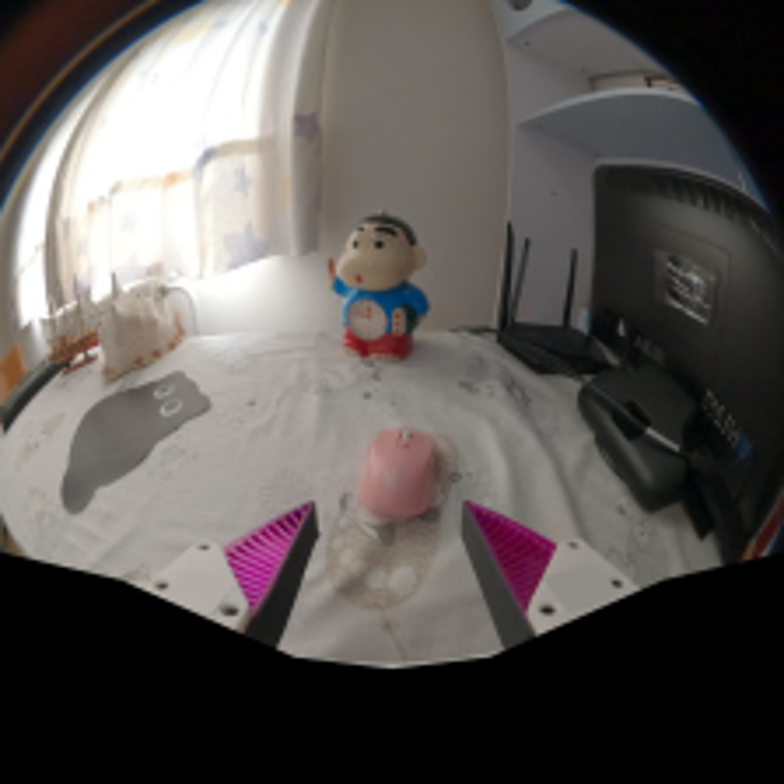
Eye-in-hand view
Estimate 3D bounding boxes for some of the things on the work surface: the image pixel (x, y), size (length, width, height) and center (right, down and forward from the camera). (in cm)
- pink computer mouse: [400, 467], [8.2, 6.2, 3.4], [0.8, 7.4, 26.6] cm

